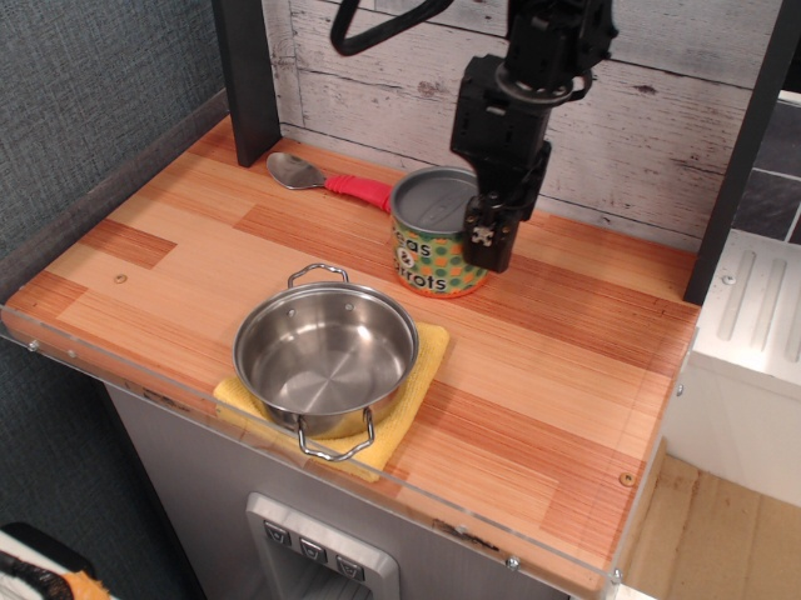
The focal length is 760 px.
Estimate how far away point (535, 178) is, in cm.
46.1
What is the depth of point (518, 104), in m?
0.385
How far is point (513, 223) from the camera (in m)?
0.403
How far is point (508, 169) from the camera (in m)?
0.408
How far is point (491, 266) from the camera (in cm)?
44.1
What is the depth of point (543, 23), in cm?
35.7
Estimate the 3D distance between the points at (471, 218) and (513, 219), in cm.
2.3
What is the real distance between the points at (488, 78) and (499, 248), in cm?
9.0
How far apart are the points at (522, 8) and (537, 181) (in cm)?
12.1
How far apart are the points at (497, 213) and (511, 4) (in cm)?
10.3
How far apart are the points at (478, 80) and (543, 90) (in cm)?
3.3
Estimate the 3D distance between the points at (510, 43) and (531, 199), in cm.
11.2
